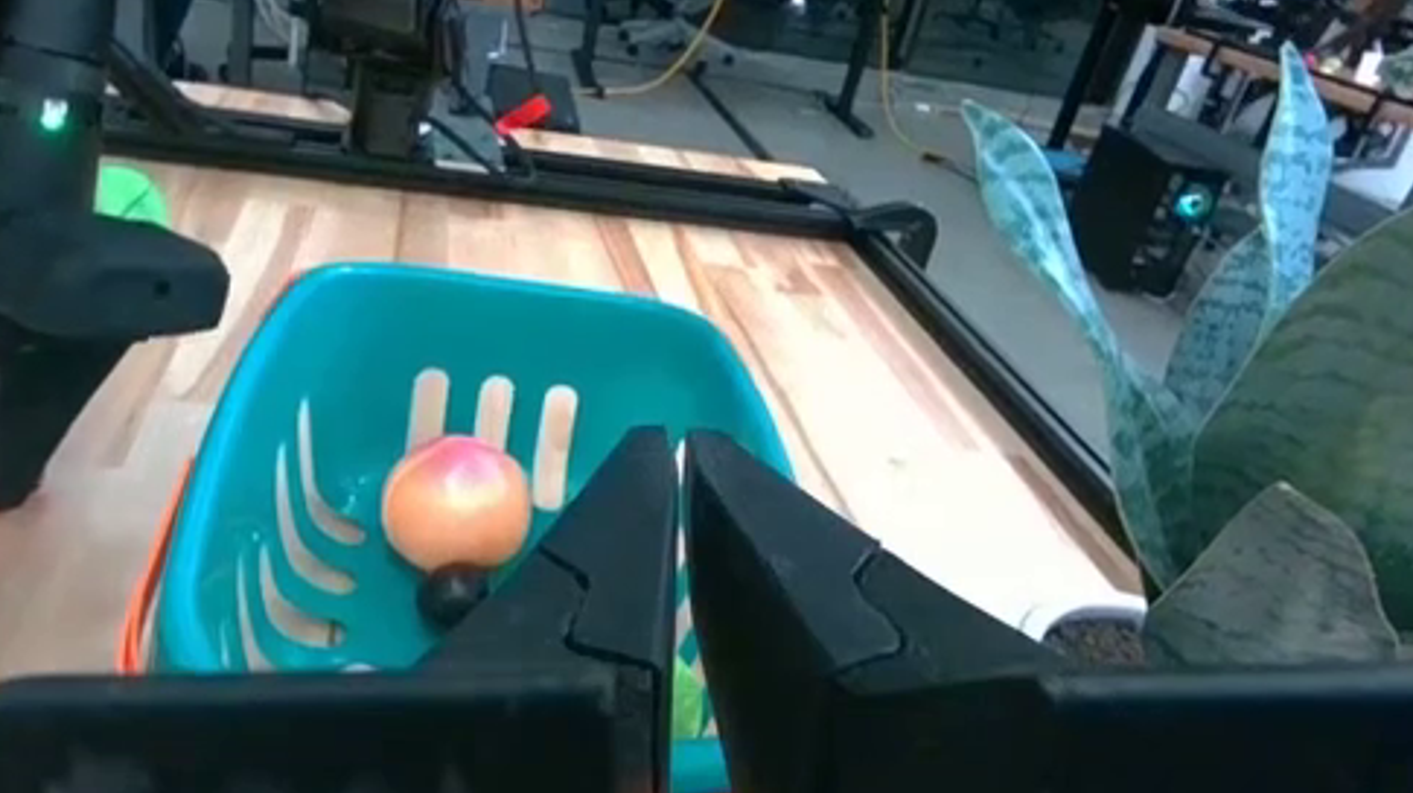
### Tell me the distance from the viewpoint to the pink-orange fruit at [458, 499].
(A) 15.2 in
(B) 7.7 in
A

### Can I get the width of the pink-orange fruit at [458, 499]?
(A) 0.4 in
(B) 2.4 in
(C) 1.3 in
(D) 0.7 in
B

